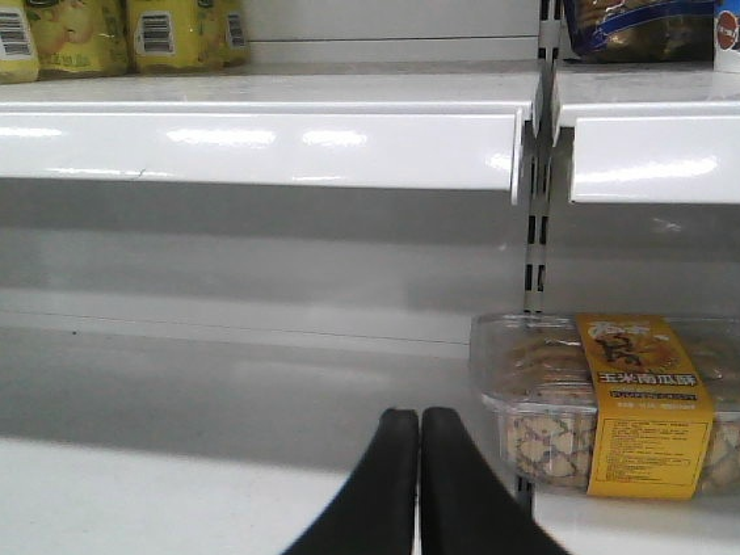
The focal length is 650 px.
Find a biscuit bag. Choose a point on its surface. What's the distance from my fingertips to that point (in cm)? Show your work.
Where the fingertips would meet: at (417, 453), depth ~ 12.0 cm
Biscuit bag: at (79, 33), depth ~ 43.9 cm
Ahead = object depth - fingertip depth = 43.9 - 12.0 = 31.9 cm
Right of the fingertips ~ -22.6 cm
Down from the fingertips ~ -20.4 cm
Straight-line distance = sqrt(ahead**2 + right**2 + down**2) = sqrt(31.9**2 + (-22.6)**2 + (-20.4)**2) = 44.1 cm
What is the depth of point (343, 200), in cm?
65.1
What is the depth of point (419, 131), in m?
0.253
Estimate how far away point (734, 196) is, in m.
0.213
